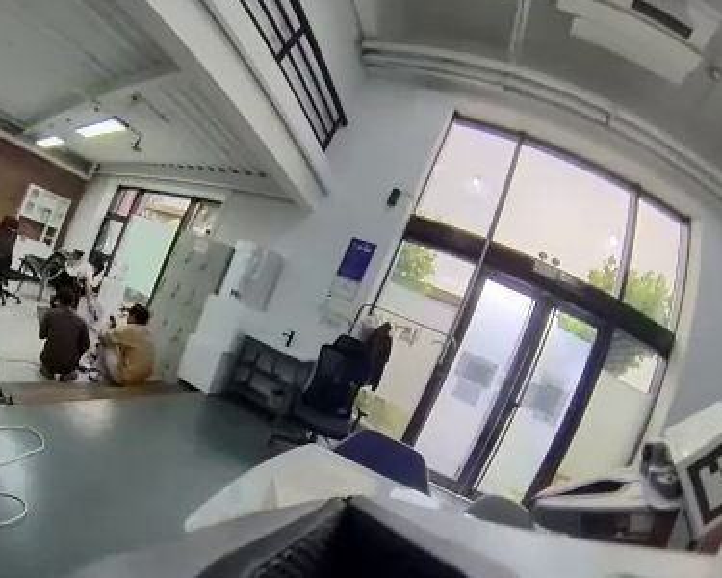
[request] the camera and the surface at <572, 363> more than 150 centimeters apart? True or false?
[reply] True
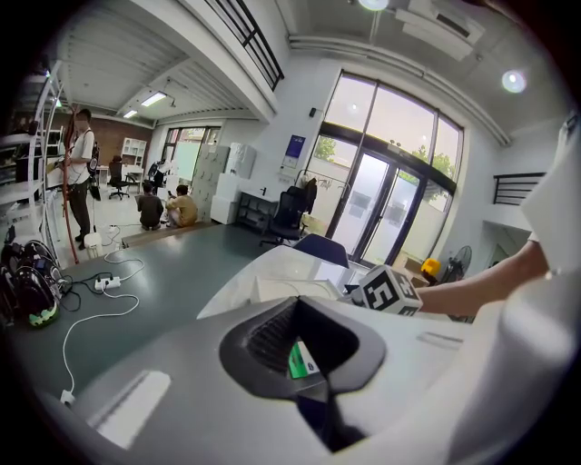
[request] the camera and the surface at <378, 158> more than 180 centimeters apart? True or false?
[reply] True
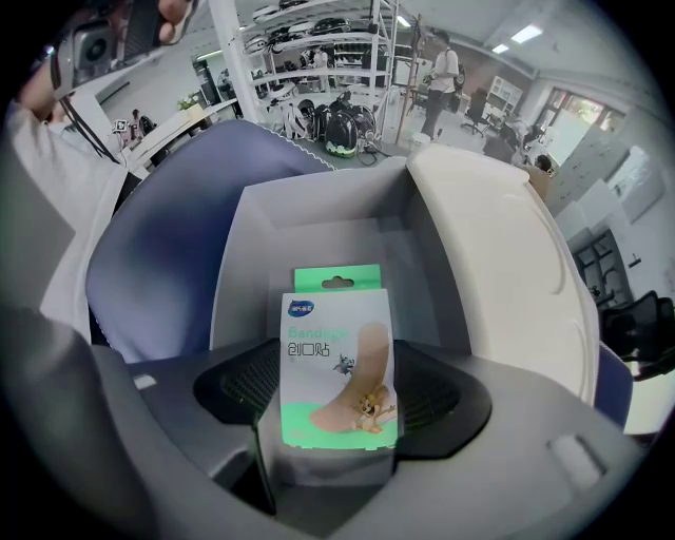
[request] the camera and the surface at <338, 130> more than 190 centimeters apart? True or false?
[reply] False
